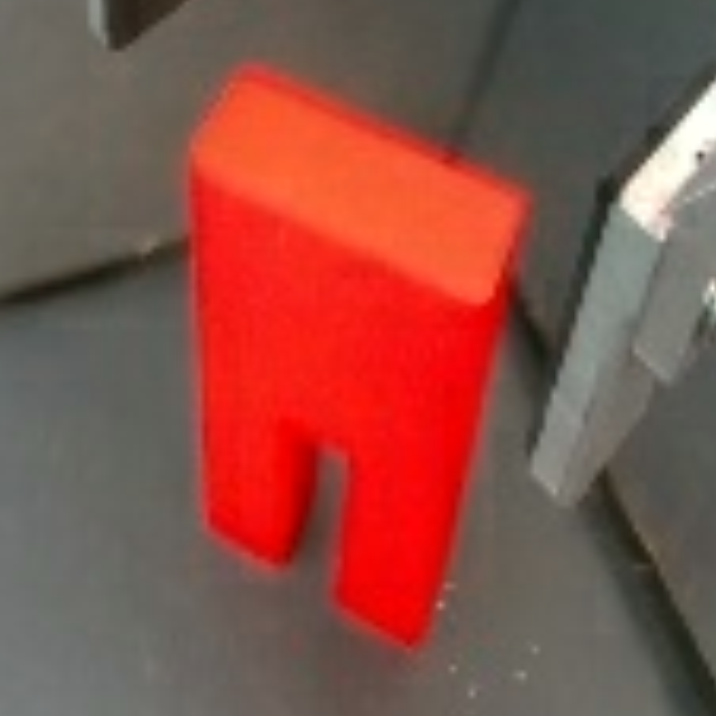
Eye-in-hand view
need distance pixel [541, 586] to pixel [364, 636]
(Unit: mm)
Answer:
50 mm
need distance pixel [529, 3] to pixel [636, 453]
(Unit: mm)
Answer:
124 mm
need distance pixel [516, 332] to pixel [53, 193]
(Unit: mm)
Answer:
146 mm
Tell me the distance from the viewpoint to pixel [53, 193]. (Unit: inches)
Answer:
11.7 in
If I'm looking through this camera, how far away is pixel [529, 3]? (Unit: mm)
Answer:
333 mm
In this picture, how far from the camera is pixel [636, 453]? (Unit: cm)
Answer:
27.4 cm
